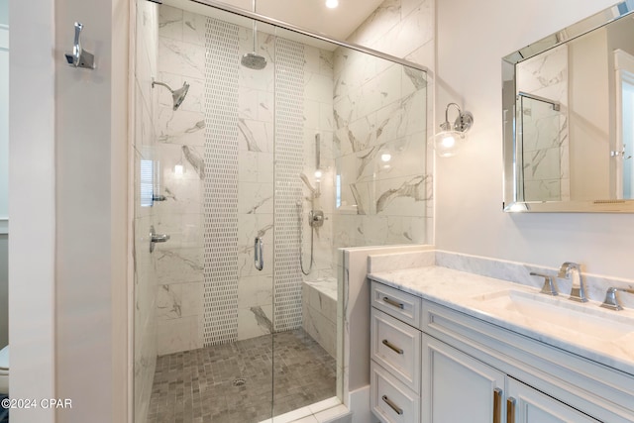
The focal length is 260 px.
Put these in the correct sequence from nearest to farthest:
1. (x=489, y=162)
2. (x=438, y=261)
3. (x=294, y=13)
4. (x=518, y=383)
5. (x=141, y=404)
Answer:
(x=518, y=383) → (x=141, y=404) → (x=489, y=162) → (x=438, y=261) → (x=294, y=13)

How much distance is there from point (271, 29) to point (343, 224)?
1.56 m

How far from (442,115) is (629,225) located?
1.15m

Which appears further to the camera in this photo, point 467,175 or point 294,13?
point 294,13

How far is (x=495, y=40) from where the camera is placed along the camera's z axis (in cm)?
151

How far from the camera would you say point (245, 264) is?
2.08 metres

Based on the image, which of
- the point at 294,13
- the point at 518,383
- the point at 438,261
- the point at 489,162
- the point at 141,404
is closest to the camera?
the point at 518,383

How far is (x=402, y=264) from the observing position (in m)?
1.72

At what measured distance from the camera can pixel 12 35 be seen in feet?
2.76

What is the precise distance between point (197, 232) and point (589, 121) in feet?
7.90

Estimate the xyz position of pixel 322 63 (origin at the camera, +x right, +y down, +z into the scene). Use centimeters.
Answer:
(5, -127, 221)

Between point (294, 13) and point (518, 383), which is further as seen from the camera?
point (294, 13)

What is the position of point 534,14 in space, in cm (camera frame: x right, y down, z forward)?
(113, -103, 134)

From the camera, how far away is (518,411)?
2.90ft

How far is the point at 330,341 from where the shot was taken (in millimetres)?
1848

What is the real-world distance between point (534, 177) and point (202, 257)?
2.25 meters

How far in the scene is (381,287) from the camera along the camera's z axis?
5.01 feet

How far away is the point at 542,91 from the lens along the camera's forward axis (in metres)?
1.33

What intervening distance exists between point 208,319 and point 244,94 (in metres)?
1.81

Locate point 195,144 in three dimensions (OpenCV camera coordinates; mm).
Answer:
(-955, -530, 2018)

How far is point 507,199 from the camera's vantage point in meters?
1.44

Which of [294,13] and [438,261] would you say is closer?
[438,261]

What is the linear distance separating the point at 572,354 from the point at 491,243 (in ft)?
2.80
